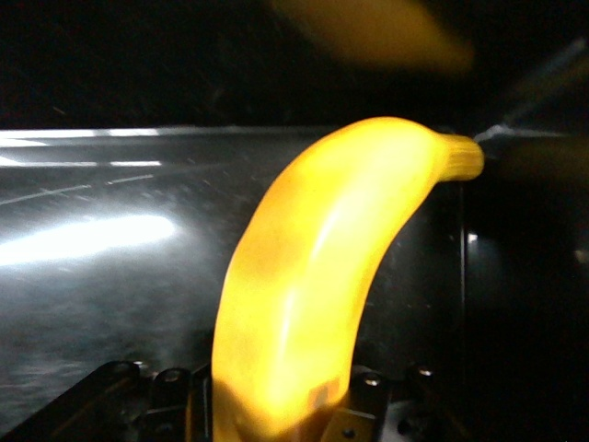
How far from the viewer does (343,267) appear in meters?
0.094

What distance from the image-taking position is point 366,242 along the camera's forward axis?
0.320ft

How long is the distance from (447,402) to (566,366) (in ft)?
0.171

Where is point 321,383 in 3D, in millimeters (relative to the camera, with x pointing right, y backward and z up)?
(6, -93, -41)

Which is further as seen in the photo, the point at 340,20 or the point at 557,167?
the point at 557,167

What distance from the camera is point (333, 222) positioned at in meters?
0.092

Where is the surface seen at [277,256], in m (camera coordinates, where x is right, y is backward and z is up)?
(-0.005, -0.093, -0.008)

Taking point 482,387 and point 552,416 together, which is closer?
point 552,416

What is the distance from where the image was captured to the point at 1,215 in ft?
0.524

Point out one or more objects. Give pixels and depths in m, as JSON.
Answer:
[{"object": "glossy box floor", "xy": [93, 277], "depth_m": 0.161}, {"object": "banana", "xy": [322, 277], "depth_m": 0.091}]

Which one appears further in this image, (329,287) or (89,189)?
(89,189)

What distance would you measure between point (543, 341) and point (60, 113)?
0.203 meters

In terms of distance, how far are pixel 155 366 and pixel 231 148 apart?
10.4 cm

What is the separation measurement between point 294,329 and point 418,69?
94 millimetres

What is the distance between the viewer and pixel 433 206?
0.164m

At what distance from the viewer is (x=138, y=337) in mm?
161

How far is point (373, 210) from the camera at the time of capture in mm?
98

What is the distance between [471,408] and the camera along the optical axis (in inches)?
5.48
